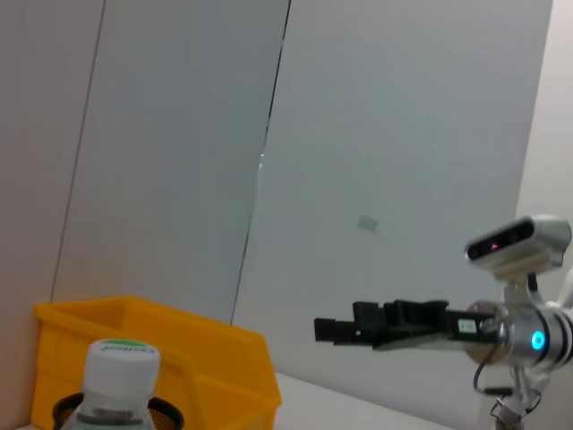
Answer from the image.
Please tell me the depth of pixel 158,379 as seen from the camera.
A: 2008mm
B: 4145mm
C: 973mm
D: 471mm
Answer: D: 471mm
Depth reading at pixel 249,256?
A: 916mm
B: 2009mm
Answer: A: 916mm
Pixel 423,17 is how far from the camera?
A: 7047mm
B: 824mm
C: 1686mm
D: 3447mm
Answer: B: 824mm
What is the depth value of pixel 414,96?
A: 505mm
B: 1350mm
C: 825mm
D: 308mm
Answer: C: 825mm
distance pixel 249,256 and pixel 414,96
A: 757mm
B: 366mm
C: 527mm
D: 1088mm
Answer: B: 366mm
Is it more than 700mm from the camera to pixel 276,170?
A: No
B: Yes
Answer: B: Yes
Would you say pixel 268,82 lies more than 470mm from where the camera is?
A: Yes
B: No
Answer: A: Yes
